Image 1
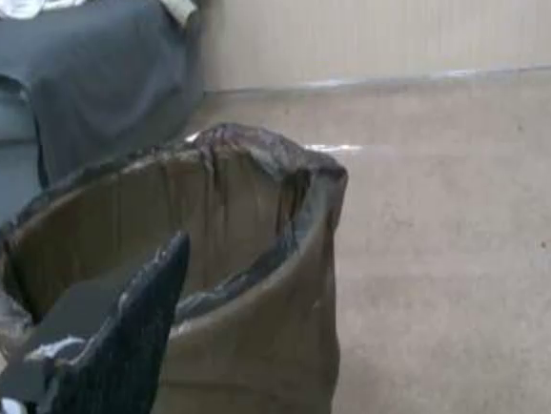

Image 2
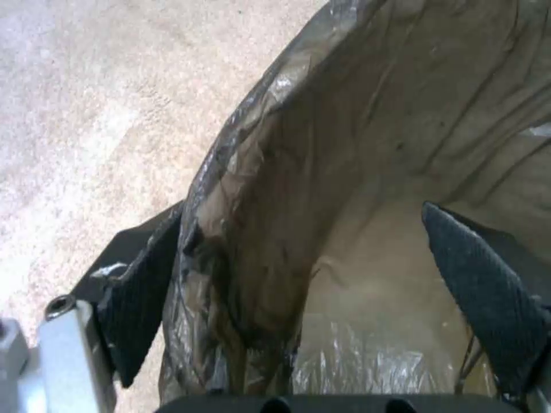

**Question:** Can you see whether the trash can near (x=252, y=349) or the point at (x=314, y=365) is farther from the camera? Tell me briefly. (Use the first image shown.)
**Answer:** The point at (x=314, y=365), by depth.

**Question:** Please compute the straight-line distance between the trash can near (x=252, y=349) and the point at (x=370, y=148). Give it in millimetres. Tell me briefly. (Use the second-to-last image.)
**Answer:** That's roughly 843 millimetres.

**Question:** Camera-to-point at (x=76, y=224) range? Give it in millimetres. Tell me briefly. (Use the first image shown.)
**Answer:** 409 millimetres.

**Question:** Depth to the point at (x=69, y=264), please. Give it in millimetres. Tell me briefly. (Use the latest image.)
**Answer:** Around 333 millimetres.

